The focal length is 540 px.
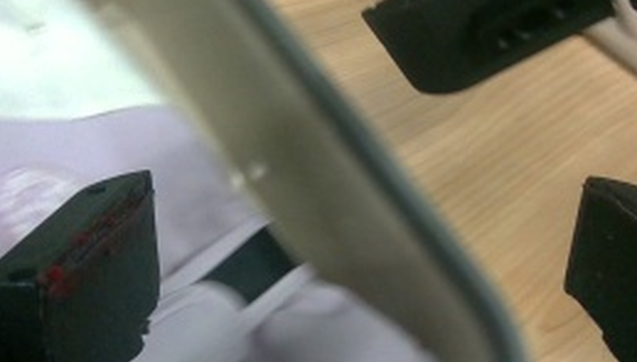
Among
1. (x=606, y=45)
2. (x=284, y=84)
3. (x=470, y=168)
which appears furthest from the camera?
(x=606, y=45)

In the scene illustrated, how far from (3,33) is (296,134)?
95 mm

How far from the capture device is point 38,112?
0.502ft

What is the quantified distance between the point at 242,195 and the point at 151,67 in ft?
0.379

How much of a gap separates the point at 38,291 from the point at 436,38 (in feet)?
0.267

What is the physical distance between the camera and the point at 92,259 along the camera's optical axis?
0.074 m

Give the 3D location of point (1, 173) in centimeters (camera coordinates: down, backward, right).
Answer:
(-0.2, -13.8, -8.2)

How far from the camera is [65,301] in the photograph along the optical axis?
6.8cm

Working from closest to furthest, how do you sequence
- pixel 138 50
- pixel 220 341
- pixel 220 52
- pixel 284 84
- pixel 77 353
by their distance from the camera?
1. pixel 77 353
2. pixel 220 341
3. pixel 284 84
4. pixel 220 52
5. pixel 138 50

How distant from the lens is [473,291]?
144mm

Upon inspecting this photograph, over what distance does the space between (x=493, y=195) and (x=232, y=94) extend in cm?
14.2

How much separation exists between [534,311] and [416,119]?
110mm

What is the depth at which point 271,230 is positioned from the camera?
163 mm

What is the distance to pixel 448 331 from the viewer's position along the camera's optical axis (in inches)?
5.95

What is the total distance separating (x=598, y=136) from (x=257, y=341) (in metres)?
0.250

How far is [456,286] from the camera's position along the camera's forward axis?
147 mm

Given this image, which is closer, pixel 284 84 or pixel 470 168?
pixel 284 84

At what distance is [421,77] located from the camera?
11.0cm

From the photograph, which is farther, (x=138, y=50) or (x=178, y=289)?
(x=138, y=50)

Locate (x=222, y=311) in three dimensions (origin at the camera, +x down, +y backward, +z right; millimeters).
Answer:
(35, -141, -25)

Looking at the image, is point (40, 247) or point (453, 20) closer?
point (40, 247)

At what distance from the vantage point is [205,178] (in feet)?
0.543

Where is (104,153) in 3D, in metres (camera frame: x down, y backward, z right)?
(-0.008, -0.157, -0.063)
